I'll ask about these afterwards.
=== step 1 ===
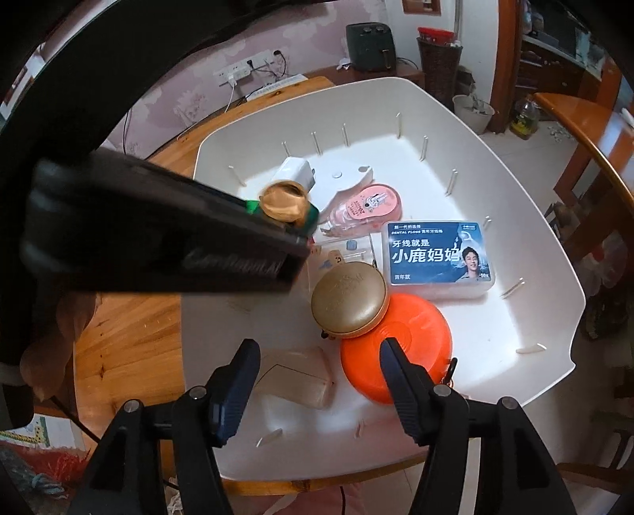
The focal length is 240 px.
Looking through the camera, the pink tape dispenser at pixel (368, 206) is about 21.3 cm away.
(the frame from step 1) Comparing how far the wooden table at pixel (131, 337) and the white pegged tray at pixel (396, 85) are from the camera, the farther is the wooden table.
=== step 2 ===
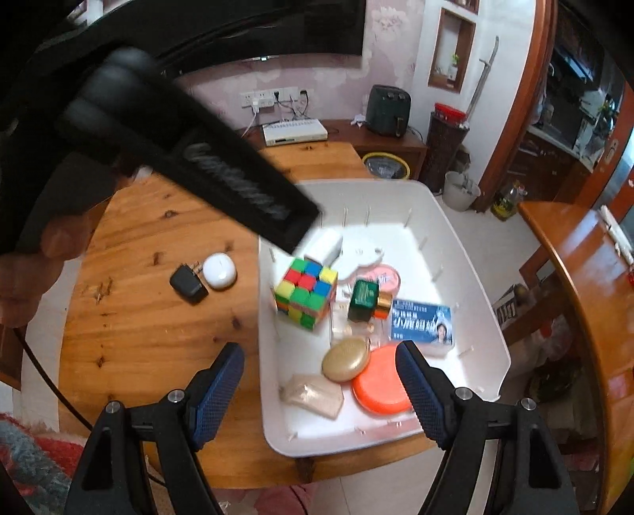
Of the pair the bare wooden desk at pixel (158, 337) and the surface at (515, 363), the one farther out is the surface at (515, 363).
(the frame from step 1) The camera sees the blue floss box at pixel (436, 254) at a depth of 16.5 cm.
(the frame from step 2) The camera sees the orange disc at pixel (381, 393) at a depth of 21.4 cm.
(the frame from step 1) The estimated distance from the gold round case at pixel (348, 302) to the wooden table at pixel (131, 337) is 29.3 cm.
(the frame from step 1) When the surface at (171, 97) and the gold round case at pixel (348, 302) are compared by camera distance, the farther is the surface at (171, 97).
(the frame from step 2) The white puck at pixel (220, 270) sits 30.8 cm from the camera.
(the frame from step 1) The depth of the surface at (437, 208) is 21.5 cm.
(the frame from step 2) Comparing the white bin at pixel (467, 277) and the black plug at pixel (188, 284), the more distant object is the black plug.
